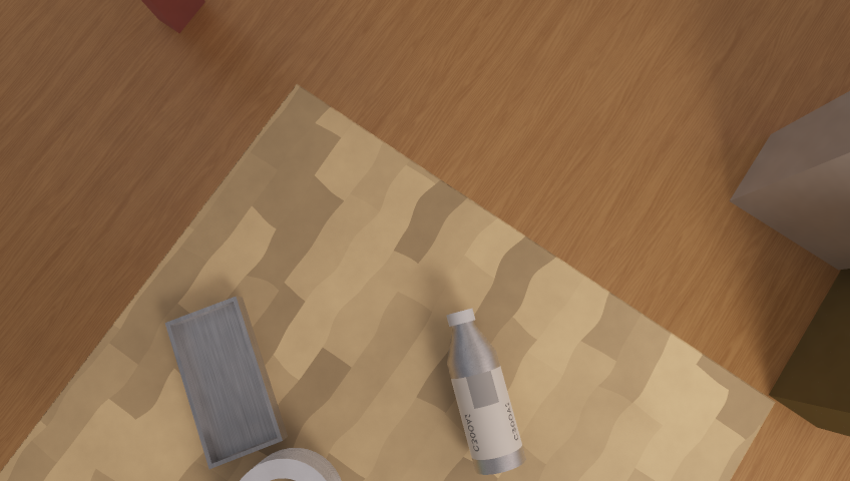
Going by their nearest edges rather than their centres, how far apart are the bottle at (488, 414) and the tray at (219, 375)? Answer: 19 centimeters
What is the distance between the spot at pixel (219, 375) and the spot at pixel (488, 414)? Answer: 31 centimeters
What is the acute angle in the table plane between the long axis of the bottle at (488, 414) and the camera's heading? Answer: 10°
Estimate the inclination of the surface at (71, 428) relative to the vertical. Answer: 90°
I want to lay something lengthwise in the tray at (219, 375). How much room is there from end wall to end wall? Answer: 16 centimeters
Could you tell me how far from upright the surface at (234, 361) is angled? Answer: 90°
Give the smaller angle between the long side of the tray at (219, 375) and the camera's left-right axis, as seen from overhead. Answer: 69°
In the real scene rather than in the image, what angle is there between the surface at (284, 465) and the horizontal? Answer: 0°
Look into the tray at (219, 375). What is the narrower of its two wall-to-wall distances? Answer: 8 centimeters
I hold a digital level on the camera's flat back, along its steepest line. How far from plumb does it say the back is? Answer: 81°
